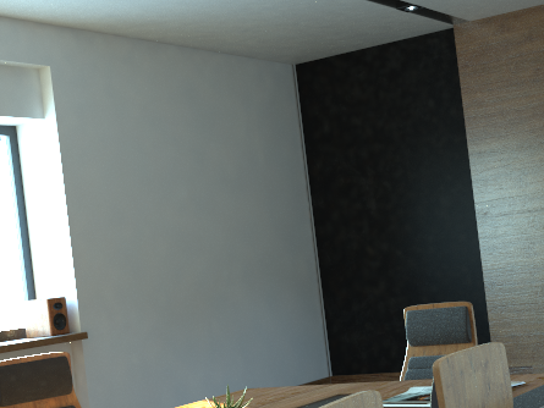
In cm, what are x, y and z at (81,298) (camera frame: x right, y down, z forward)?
(-162, 82, 949)

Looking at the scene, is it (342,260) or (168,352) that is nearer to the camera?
(168,352)

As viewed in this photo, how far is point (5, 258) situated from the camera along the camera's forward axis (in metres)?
9.57

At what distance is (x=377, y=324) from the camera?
39.4 ft

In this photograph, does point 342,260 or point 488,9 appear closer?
point 488,9

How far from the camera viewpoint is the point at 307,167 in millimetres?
12517

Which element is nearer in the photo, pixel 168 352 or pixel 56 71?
pixel 56 71

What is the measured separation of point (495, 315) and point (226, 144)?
10.9ft

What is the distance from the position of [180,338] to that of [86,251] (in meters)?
1.40

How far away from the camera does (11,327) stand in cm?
952

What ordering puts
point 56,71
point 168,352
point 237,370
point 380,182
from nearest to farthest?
1. point 56,71
2. point 168,352
3. point 237,370
4. point 380,182

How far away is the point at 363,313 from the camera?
12.1 meters

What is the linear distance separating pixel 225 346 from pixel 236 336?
0.69 feet

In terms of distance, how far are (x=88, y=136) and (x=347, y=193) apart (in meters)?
3.45

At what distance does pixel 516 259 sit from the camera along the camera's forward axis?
35.8ft

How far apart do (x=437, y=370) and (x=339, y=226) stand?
967 centimetres

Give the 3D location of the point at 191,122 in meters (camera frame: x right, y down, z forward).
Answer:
(-0.79, -0.81, 11.00)

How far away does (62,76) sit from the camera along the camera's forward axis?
381 inches

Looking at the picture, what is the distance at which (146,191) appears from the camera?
10.3 meters

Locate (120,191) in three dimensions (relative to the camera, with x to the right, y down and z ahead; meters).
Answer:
(-1.36, -0.11, 10.06)

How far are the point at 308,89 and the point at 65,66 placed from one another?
139 inches

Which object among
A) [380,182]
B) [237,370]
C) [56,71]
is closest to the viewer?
[56,71]

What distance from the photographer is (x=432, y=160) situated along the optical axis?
11.6m
